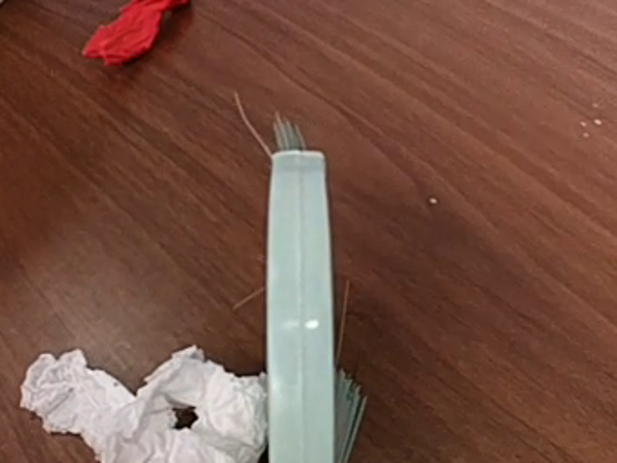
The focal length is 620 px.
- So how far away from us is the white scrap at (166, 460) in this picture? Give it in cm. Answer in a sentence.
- Looking through the camera, the white scrap at (166, 460) is about 15.4 cm away.
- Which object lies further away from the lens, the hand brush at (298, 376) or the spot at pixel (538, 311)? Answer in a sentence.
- Between the hand brush at (298, 376) and the spot at pixel (538, 311), the object deeper in the scene is the spot at pixel (538, 311).
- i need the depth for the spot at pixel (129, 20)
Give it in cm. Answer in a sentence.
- The spot at pixel (129, 20) lies at roughly 30.3 cm from the camera.
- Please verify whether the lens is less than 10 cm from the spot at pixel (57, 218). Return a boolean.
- false
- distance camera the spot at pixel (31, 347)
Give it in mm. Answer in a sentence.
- The distance from the camera to the spot at pixel (31, 347) is 207 mm.
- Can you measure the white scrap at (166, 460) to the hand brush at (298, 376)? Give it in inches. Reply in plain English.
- Straight-line distance, the white scrap at (166, 460) to the hand brush at (298, 376): 3.4 in.
